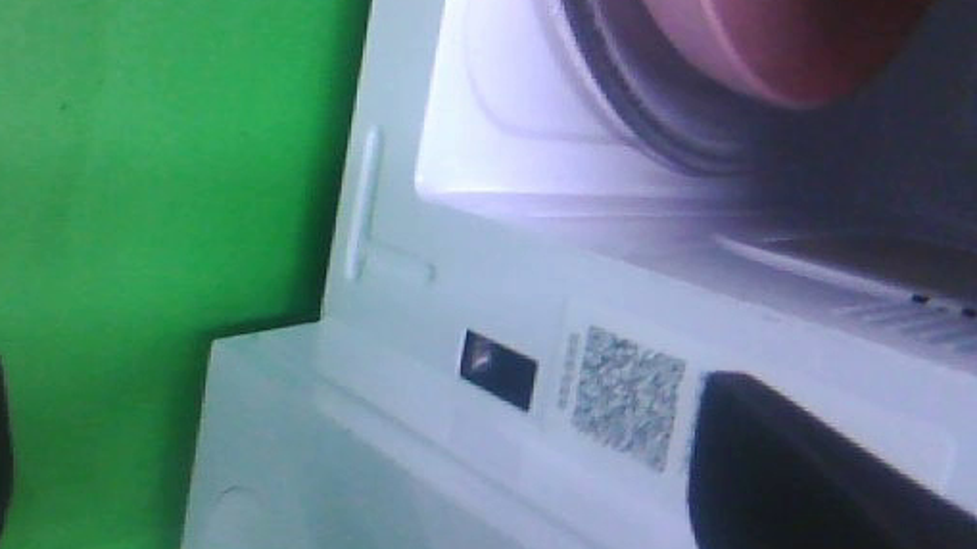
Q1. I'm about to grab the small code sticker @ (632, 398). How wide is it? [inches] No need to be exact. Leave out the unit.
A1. 1

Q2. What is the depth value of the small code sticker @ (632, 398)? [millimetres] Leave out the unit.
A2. 189

